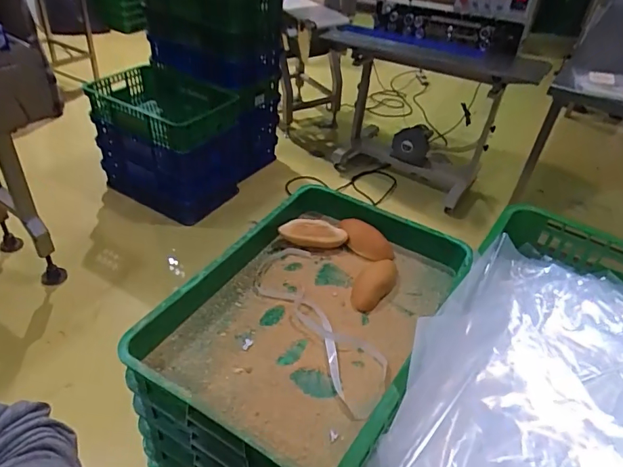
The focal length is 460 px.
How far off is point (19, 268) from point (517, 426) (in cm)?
198.5

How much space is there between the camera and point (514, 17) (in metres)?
1.83

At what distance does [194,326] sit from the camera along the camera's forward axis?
33.40 inches

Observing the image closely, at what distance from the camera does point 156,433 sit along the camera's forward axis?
801 mm

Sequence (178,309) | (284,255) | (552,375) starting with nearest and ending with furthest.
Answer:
(552,375)
(178,309)
(284,255)

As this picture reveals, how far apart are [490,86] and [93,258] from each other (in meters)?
1.87

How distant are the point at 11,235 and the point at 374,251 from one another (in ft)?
5.37

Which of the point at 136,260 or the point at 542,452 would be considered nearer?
the point at 542,452

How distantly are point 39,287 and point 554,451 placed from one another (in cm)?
193.6

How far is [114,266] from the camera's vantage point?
1.96 meters

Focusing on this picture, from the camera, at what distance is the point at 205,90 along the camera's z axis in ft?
7.19

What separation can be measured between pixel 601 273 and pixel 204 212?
73.44 inches

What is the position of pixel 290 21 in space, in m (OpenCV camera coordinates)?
(-0.109, -1.085, 2.350)

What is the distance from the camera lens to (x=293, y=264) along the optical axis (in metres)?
1.00

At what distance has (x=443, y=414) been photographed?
1.757 ft

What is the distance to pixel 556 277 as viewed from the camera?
0.73 m

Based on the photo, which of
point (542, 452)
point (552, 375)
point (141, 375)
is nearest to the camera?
point (542, 452)

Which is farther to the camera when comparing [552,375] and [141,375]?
[141,375]

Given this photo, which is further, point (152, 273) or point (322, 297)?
point (152, 273)

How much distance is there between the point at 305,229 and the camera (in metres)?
1.03

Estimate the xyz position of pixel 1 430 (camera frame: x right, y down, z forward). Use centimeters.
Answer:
(-20.6, 13.2, 30.5)

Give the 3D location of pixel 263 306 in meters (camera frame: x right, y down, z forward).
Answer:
(-0.095, 0.145, 0.902)

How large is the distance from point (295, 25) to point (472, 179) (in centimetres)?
132.3
